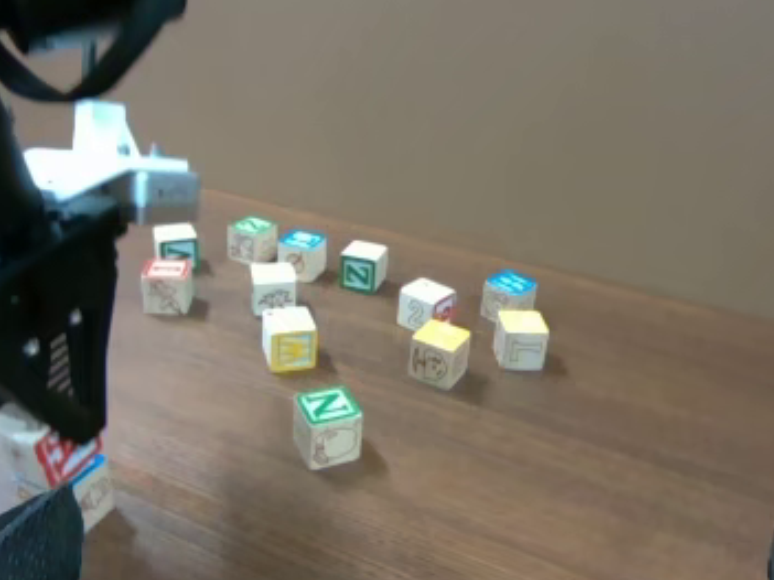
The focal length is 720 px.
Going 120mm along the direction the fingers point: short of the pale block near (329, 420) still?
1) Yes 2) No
1) Yes
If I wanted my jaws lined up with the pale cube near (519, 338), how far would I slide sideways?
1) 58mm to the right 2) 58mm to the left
1) 58mm to the right
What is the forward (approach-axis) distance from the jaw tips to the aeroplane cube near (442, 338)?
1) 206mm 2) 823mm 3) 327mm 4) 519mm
3) 327mm
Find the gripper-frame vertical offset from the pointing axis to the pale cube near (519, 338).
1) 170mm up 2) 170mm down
2) 170mm down
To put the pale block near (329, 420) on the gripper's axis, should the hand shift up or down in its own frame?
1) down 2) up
1) down
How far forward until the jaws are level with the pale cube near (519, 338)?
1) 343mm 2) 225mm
1) 343mm
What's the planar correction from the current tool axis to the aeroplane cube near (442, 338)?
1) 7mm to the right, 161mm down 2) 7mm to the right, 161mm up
1) 7mm to the right, 161mm down
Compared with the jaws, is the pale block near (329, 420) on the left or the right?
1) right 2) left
2) left
